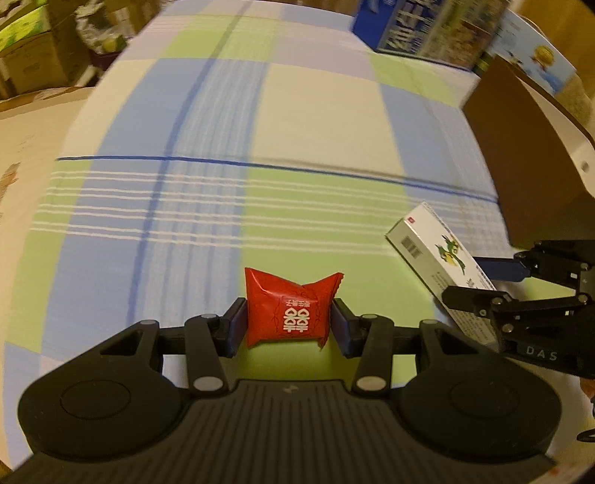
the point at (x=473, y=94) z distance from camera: 31.2 centimetres
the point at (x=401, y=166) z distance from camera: 25.6 centimetres
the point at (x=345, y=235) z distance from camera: 21.0 centimetres
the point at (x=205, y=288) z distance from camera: 17.3 centimetres
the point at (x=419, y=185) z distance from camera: 25.1 centimetres
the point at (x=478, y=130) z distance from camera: 31.1 centimetres
